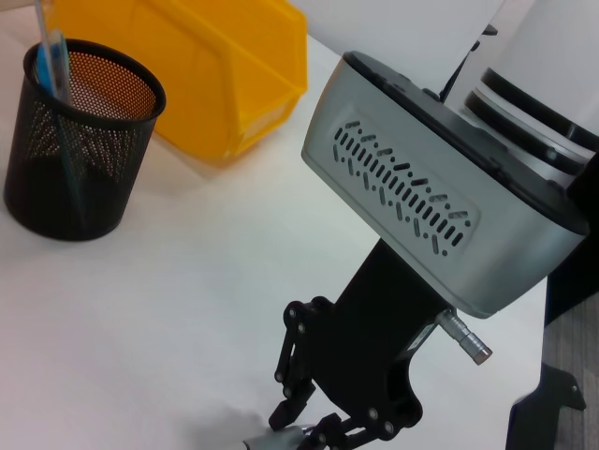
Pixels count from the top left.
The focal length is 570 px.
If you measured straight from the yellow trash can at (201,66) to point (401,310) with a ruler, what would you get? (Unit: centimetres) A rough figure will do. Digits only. 29
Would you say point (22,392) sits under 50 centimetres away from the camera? yes
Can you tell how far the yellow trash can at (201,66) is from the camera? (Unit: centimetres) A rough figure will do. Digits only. 44
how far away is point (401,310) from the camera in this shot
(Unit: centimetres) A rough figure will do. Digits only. 23
